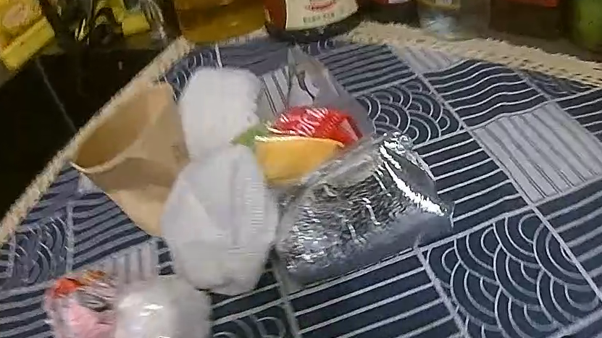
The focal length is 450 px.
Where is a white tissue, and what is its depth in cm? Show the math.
Pixel: (220, 216)
Endpoints: (195, 160), (248, 290)
Apparent span = √((248 − 195)² + (290 − 160)²) = 140 px
True span ≈ 6.5 cm
Depth = focal length × true span ÷ apparent span = 450 × 6.5 ÷ 140 = 20.9 cm
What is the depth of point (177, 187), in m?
0.20
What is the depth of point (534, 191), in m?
0.25
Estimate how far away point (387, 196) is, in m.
0.19
